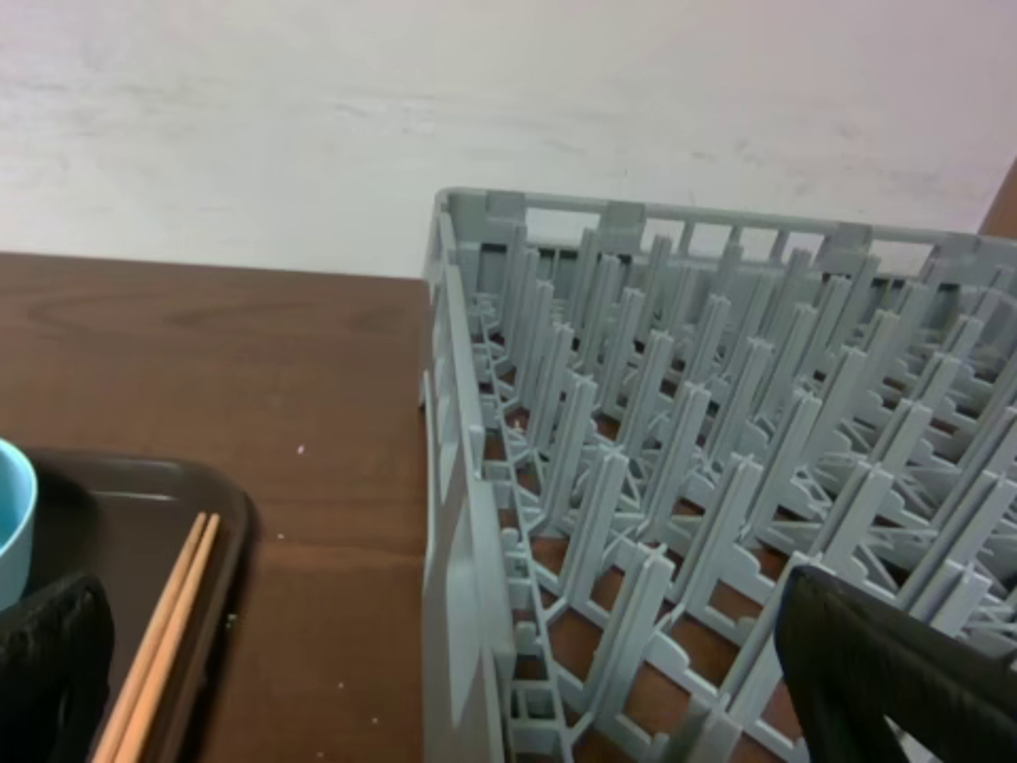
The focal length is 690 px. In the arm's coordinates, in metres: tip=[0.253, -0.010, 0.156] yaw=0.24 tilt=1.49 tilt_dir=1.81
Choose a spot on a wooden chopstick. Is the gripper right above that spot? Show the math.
Wooden chopstick: at (140, 670)
Going straight down, the gripper lands: below the image
Offset right in the image ~ -0.098 m
Offset up in the image ~ 0.102 m
Image right, in the arm's axes = (cos(yaw), sin(yaw)) = (cos(0.24), sin(0.24)) = (0.971, 0.238)
Image up, in the arm's axes = (-sin(yaw), cos(yaw)) = (-0.238, 0.971)
Move = offset right * image right + offset up * image up = -0.098 * (0.971, 0.238) + 0.102 * (-0.238, 0.971) = (-0.119, 0.076) m
Goal = tip + move = (0.253, -0.010) + (-0.119, 0.076) = (0.134, 0.066) m
Distance to move = sqrt((-0.119)**2 + 0.076**2) = 0.141 m
Lined up (within 0.02 m)? 0.141 >= 0.02, so no
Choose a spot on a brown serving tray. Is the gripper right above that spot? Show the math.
Brown serving tray: at (121, 505)
Going straight down, the gripper lands: below the image
Offset right in the image ~ -0.144 m
Offset up in the image ~ 0.200 m
Image right, in the arm's axes = (cos(yaw), sin(yaw)) = (cos(0.24), sin(0.24)) = (0.971, 0.238)
Image up, in the arm's axes = (-sin(yaw), cos(yaw)) = (-0.238, 0.971)
Move = offset right * image right + offset up * image up = -0.144 * (0.971, 0.238) + 0.200 * (-0.238, 0.971) = (-0.187, 0.160) m
Goal = tip + move = (0.253, -0.010) + (-0.187, 0.160) = (0.066, 0.150) m
Distance to move = sqrt((-0.187)**2 + 0.160**2) = 0.246 m
Lined up (within 0.02 m)? 0.246 >= 0.02, so no
